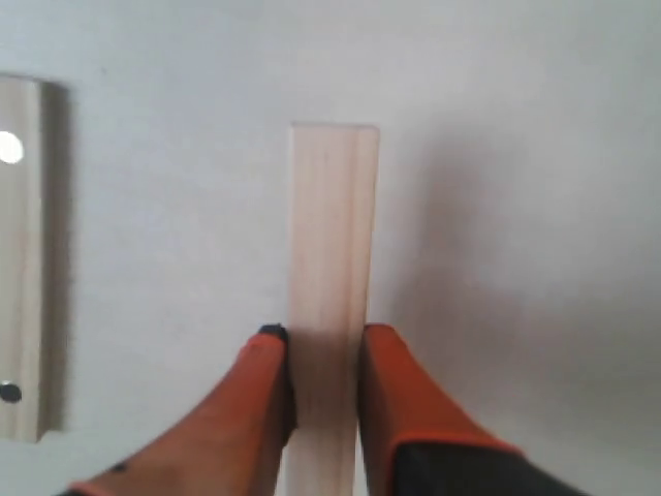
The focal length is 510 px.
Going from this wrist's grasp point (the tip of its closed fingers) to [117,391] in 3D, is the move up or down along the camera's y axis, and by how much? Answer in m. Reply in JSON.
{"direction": "down", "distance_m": 0.021}

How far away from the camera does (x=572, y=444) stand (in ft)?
0.557

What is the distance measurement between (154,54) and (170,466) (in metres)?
0.106

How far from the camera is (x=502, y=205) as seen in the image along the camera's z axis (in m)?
0.146

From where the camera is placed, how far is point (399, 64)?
0.438ft

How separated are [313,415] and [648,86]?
123mm

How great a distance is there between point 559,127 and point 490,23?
0.034 metres

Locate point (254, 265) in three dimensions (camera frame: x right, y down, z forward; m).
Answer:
(-0.022, 0.011, 0.152)

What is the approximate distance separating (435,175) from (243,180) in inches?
2.13

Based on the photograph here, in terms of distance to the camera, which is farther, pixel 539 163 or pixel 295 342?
pixel 539 163

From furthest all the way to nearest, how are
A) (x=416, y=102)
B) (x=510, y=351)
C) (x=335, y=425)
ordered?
(x=510, y=351) > (x=416, y=102) > (x=335, y=425)

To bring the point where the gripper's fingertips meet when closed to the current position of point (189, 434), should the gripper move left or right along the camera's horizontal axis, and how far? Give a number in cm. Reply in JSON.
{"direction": "left", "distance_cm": 1.8}

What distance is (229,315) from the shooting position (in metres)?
0.157

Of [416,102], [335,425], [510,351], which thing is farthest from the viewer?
[510,351]

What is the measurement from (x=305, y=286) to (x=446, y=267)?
0.064m

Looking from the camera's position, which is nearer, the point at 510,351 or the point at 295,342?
the point at 295,342

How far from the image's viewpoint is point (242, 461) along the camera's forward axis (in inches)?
2.51

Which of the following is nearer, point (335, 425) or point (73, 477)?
point (335, 425)

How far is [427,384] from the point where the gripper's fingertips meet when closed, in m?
0.039

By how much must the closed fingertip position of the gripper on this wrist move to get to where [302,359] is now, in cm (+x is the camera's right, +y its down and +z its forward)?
(-0.5, -0.6, -1.9)

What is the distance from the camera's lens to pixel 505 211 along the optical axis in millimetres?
146

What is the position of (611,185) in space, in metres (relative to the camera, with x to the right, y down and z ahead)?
(0.079, -0.012, 0.144)

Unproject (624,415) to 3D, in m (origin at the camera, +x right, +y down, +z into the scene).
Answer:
(0.096, 0.061, 0.167)

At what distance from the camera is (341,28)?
0.131m

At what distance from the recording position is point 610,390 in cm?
16.4

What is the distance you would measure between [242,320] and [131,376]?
0.134 feet

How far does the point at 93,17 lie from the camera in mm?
130
